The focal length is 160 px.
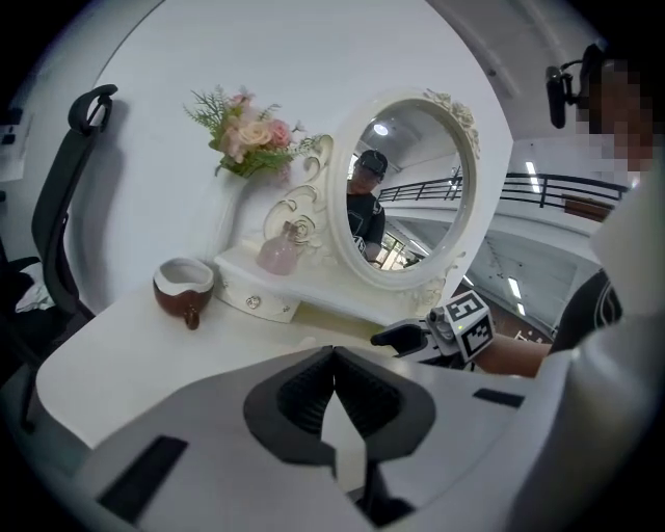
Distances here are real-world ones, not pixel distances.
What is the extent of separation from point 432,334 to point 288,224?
1.099 feet

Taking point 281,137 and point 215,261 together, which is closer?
point 281,137

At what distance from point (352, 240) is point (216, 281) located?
0.324 metres

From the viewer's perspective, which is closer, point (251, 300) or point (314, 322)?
point (251, 300)

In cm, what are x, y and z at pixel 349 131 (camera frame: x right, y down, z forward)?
(4.2, -32.0, 29.8)

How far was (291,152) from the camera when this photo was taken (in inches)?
8.88

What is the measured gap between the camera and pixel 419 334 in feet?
0.814

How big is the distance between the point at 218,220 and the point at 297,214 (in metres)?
0.172

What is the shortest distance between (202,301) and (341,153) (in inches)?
15.95

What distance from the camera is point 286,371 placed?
0.069 metres

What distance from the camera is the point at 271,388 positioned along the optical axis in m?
0.055

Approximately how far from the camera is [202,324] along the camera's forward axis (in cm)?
20.5

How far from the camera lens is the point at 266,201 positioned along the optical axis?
337mm

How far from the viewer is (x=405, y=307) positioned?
1.739 feet

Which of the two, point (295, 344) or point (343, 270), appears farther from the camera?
point (343, 270)

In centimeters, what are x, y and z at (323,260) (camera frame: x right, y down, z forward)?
(-2.2, -2.0, 41.3)

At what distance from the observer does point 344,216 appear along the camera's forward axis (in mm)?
372

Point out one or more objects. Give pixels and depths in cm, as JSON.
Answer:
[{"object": "knob", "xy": [254, 302], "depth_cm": 28.2}]
